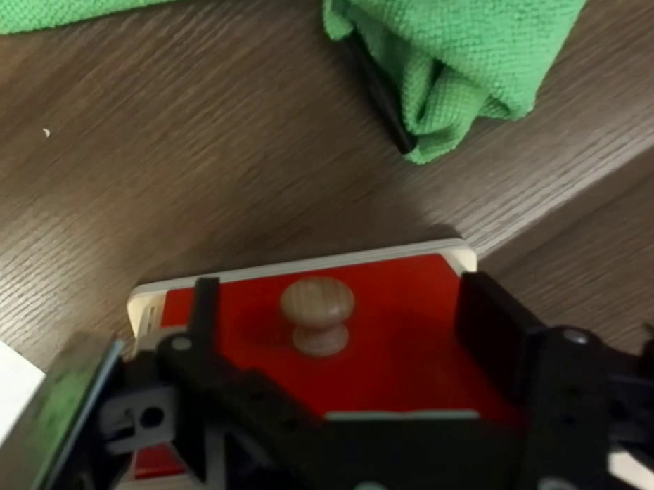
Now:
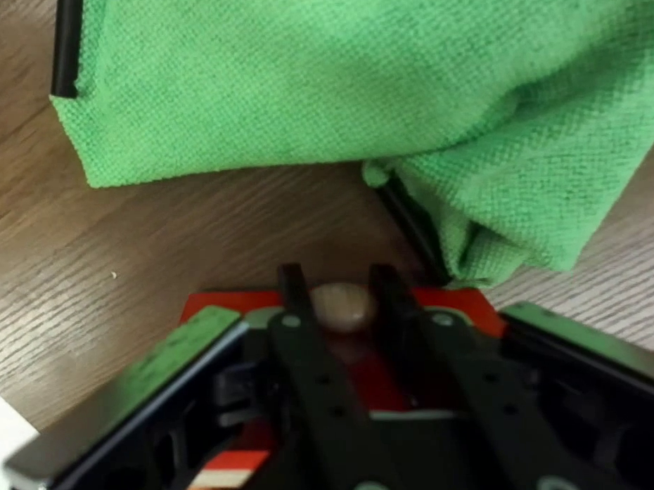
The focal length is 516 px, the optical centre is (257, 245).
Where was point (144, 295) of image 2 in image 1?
[82, 156]
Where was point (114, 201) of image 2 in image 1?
[34, 41]
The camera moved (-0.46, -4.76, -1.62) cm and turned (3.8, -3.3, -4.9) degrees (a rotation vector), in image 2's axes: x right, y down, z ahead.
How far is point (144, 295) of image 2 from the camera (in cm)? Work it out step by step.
In image 1: (82, 156)
Lens distortion: small
Without the rotation = (82, 156) rotated by (-3.8, 3.3, 4.9) degrees = (123, 179)
Parallax in y = 179 − 295 = -116 px
Pixels from centre = 179 − 245 = -66 px
Depth = (focal length × move down − pixels from centre × move ahead) / parallax = (516 × (-4.76) − (-66) × (-1.62)) / (-116) = (-2456.16 − 106.92) / (-116) = -2563.08 / (-116) = 22.1 cm
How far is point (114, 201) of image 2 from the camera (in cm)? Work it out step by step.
In image 1: (34, 41)
Lens distortion: small
Without the rotation = (34, 41) rotated by (-3.8, 3.3, 4.9) degrees = (89, 67)
Parallax in y = 67 − 201 = -134 px
Pixels from centre = 67 − 245 = -178 px
Depth = (focal length × move down − pixels from centre × move ahead) / parallax = (516 × (-4.76) − (-178) × (-1.62)) / (-134) = (-2456.16 − 288.36) / (-134) = -2744.52 / (-134) = 20.5 cm
